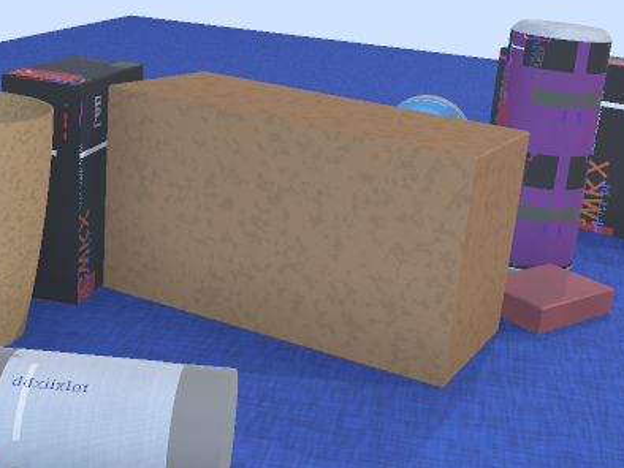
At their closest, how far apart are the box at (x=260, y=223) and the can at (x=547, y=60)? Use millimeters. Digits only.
80
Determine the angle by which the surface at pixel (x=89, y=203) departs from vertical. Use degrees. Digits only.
0
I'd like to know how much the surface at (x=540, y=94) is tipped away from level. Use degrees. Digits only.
90
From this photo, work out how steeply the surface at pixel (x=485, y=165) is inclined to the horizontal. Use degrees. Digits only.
89
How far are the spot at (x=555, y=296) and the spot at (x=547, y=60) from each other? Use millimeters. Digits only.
122
